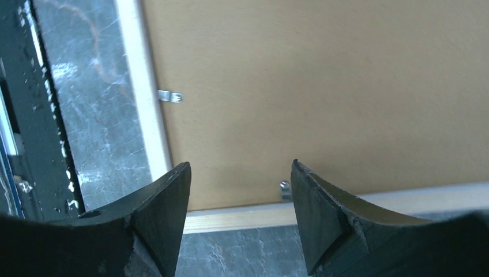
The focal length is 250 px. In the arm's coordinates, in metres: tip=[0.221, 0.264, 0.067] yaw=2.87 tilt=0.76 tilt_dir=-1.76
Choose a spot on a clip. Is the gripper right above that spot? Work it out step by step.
Clip: pixel (170, 96)
Where the gripper would land: (246, 152)
Gap right in the picture ~ -0.061 m
Gap up in the picture ~ 0.044 m
Picture right, in the arm's axes = (cos(yaw), sin(yaw)) = (cos(2.87), sin(2.87)) = (-0.963, 0.268)
Picture up, in the arm's axes = (-sin(yaw), cos(yaw)) = (-0.268, -0.963)
Move = gap right * picture right + gap up * picture up = -0.061 * (-0.963, 0.268) + 0.044 * (-0.268, -0.963) = (0.047, -0.059) m
Target = tip + move = (0.221, 0.264) + (0.047, -0.059) = (0.268, 0.205) m
Length of the move = sqrt(0.047**2 + (-0.059)**2) = 0.075 m
Lined up (within 0.02 m)? 0.075 >= 0.02, so no
